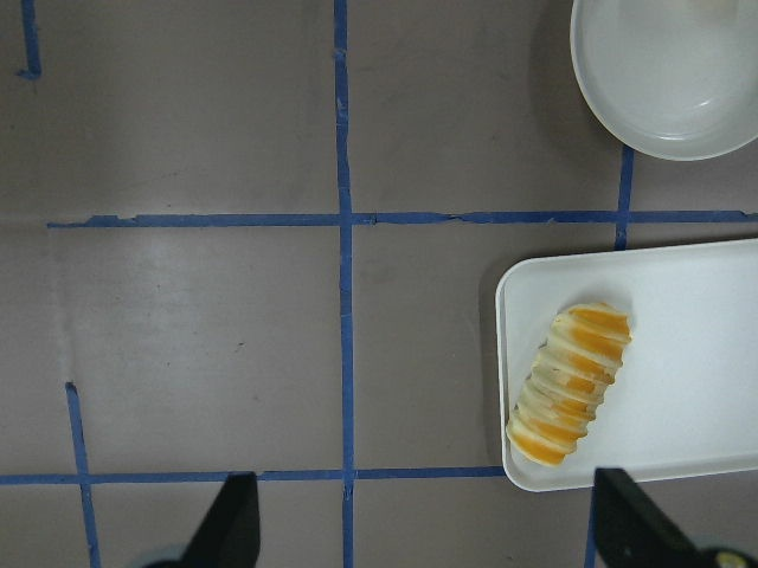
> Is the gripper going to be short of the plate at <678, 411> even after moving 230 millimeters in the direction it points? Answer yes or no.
Yes.
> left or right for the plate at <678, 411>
Right.
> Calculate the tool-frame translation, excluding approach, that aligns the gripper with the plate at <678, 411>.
264 millimeters to the right and 100 millimeters down.
